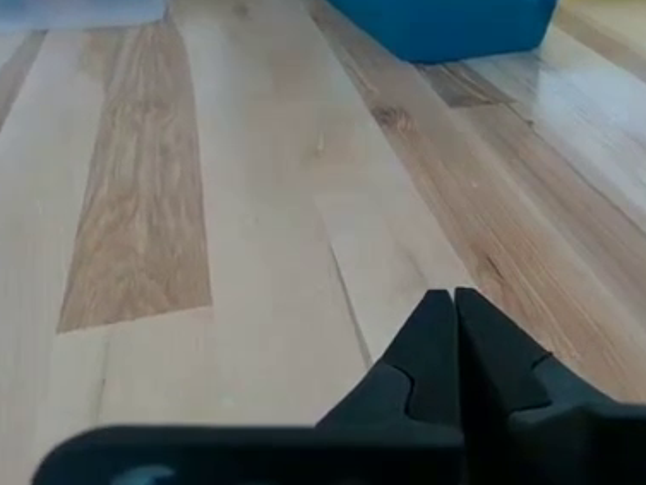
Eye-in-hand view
1. What distance is pixel x=343, y=141 from the camera at, in inches? Roughly is fine.
11
2. What's the z-distance of pixel x=612, y=112 from the camera, in inches? Roughly is fine.
11
3. How far do you reckon pixel x=333, y=355 is from pixel x=343, y=141, in inches? Roughly is fine.
5
4. How far does pixel x=333, y=355 lie from the point of view of this shot, in inches? Roughly is fine.
7
